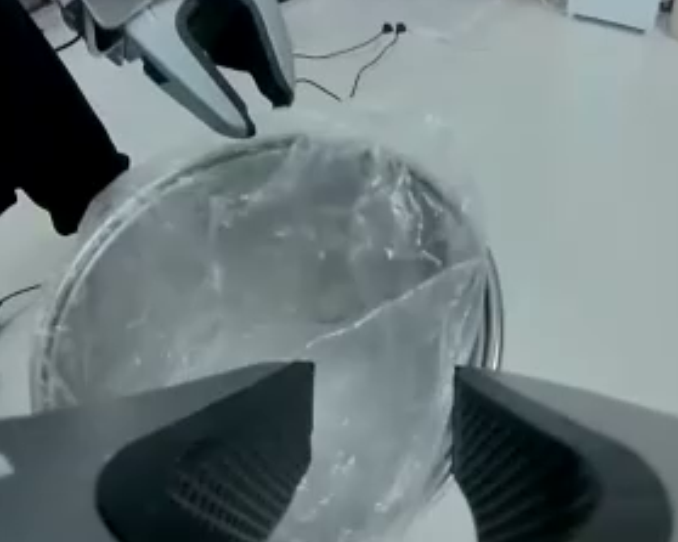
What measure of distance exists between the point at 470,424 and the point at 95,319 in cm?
23.2

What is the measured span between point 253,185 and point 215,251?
6.2 cm

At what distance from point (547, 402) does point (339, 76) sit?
0.958 metres

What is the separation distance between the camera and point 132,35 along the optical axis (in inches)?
6.44

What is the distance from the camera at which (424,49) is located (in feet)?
2.921

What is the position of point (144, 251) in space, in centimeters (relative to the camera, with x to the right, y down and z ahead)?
(-13.8, -1.0, 25.1)

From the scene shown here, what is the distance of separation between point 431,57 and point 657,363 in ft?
2.878

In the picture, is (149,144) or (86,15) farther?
(149,144)

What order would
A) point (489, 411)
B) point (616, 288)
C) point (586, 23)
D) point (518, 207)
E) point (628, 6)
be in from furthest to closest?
1. point (586, 23)
2. point (628, 6)
3. point (518, 207)
4. point (616, 288)
5. point (489, 411)

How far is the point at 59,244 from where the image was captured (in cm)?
70.2

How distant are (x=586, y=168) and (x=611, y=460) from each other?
65.5cm

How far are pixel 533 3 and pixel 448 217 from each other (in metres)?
1.416

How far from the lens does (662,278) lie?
40.8 cm

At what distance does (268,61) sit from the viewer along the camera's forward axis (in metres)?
0.218

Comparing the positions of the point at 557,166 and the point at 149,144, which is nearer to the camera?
the point at 557,166

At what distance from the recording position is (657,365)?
358 mm

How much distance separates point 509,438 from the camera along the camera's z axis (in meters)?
0.082

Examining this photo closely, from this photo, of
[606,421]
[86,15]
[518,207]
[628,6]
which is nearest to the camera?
[606,421]

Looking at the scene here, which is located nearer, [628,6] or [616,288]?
[616,288]

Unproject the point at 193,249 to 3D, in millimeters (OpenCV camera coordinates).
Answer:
(-110, -14, 273)

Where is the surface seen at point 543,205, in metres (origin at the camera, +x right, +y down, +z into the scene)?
(0.324, -0.095, 0.521)

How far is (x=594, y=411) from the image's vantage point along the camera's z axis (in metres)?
0.071

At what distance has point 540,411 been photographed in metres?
0.076
